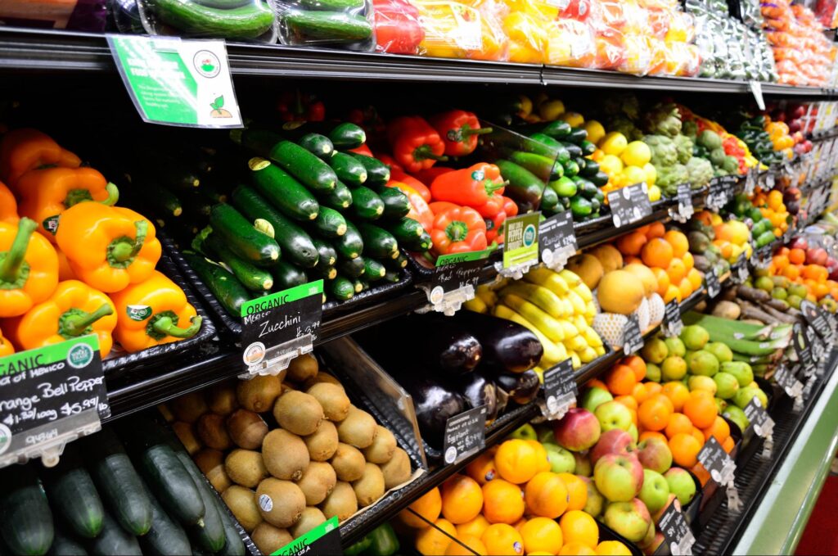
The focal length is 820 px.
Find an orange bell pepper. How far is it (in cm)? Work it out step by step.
Pixel: (108, 246)
Edge pixels: (60, 226), (154, 265)
Span in the image = sqrt((154 - 60)^2 + (265 - 226)^2) = 102 px
Actual span: about 9.7 cm
Depth = focal length * actual span / span in the image = 820 * 9.7 / 102 = 78.0 cm
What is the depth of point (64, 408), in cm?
70.1
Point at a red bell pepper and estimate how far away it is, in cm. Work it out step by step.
Pixel: (458, 131)
Edge pixels: (431, 116), (476, 142)
Span in the image = sqrt((476 - 431)^2 + (142 - 116)^2) = 52 px
Actual span: about 8.1 cm
Depth = focal length * actual span / span in the image = 820 * 8.1 / 52 = 127.7 cm
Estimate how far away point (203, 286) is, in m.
0.89
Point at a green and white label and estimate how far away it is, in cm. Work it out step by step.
Pixel: (177, 79)
Edge pixels: (109, 44), (240, 113)
Span in the image = sqrt((240 - 109)^2 + (113 - 44)^2) = 148 px
Actual span: about 13.3 cm
Depth = focal length * actual span / span in the image = 820 * 13.3 / 148 = 73.7 cm
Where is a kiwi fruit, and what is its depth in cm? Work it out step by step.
Pixel: (280, 501)
Edge pixels: (260, 482), (298, 519)
Span in the image = sqrt((298 - 260)^2 + (519 - 482)^2) = 53 px
Actual span: about 5.9 cm
Depth = focal length * actual span / span in the image = 820 * 5.9 / 53 = 91.3 cm
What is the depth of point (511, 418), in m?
1.27
